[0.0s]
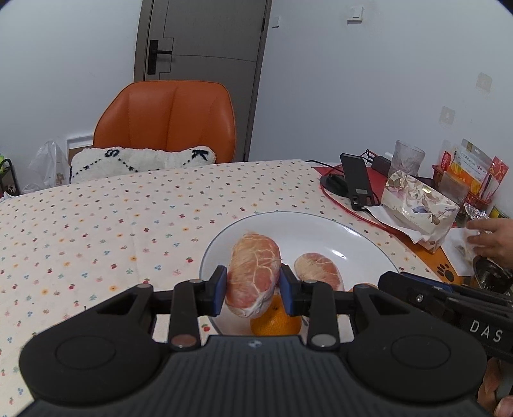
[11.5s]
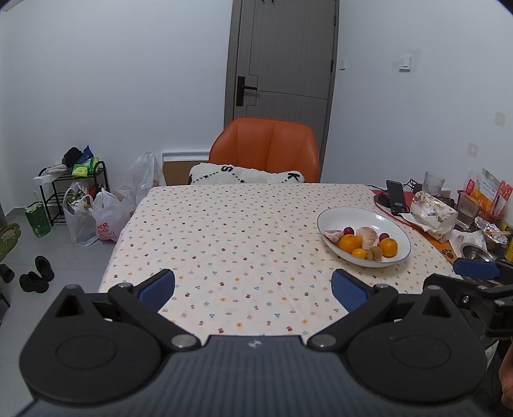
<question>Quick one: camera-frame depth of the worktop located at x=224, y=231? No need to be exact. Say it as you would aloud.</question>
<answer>forty-eight centimetres</answer>
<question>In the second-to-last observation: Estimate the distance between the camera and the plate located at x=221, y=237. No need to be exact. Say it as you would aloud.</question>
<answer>twenty-four centimetres</answer>
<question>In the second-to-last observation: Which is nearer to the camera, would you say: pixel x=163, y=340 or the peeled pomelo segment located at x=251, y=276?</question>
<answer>the peeled pomelo segment located at x=251, y=276</answer>
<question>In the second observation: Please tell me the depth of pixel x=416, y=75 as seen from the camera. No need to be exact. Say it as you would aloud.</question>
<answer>eighty-nine centimetres</answer>
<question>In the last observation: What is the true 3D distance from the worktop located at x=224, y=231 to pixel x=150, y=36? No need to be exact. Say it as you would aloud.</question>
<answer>one hundred seventy-four centimetres</answer>
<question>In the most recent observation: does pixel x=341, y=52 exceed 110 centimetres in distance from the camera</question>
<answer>yes</answer>
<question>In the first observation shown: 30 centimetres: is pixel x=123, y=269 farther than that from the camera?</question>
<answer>no</answer>
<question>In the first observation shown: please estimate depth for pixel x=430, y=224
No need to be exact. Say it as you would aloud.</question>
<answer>thirty-one centimetres</answer>
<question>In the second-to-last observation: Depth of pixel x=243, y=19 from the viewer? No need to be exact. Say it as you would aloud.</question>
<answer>one hundred twenty-four centimetres</answer>
